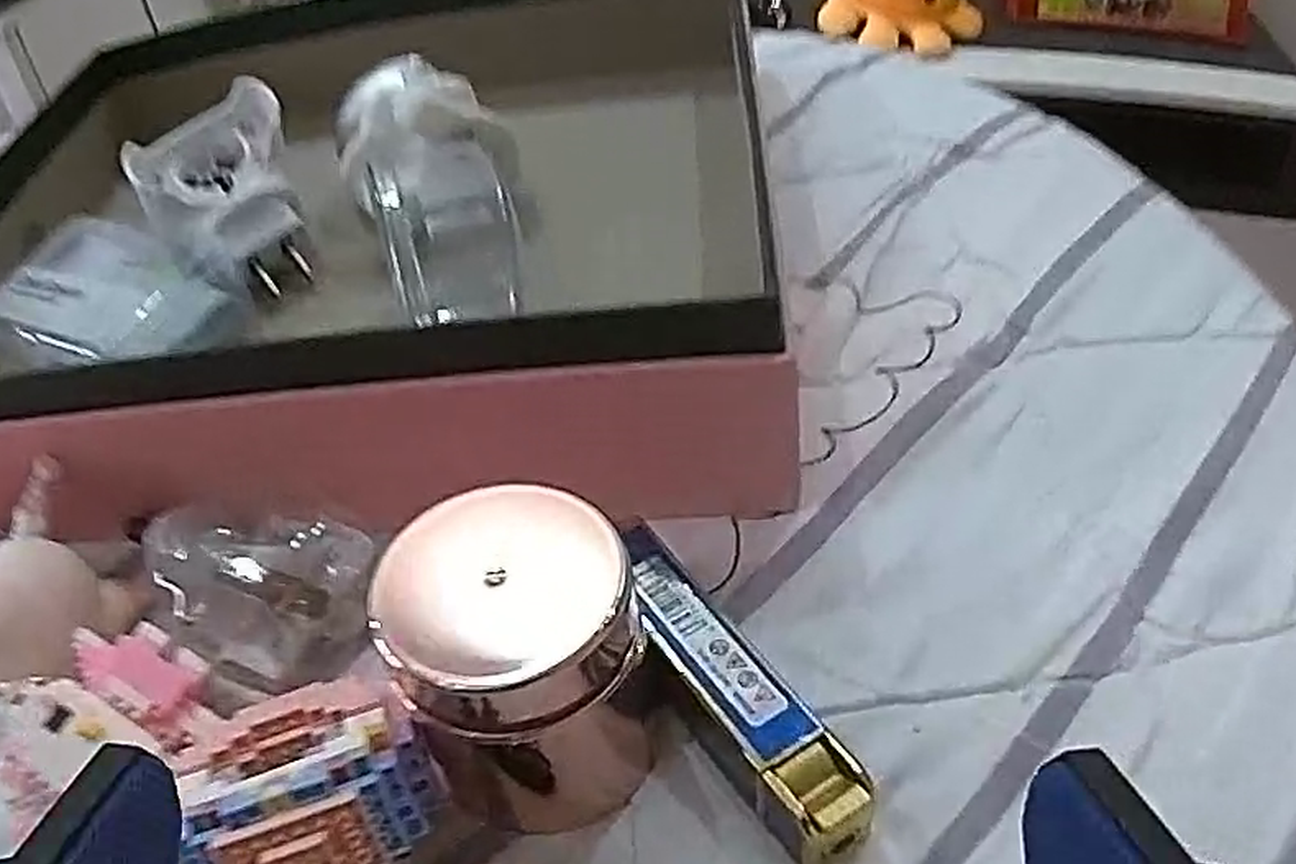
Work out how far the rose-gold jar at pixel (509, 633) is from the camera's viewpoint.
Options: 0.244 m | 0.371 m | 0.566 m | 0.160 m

0.160 m

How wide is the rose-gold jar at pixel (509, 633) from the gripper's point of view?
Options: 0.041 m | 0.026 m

0.041 m

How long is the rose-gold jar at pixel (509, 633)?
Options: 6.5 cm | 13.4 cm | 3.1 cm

6.5 cm

